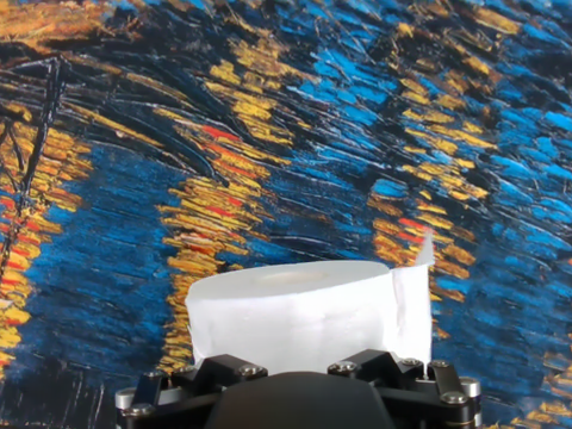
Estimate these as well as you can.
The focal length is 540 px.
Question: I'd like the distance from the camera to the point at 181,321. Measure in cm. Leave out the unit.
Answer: 35.2

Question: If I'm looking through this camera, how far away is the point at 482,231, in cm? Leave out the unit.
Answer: 36.8

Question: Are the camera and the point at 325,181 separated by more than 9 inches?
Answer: Yes

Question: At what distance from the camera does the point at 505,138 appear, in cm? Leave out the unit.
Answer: 36.9

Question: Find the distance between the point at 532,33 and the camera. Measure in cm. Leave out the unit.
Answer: 37.2

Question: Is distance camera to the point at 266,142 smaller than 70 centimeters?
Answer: Yes

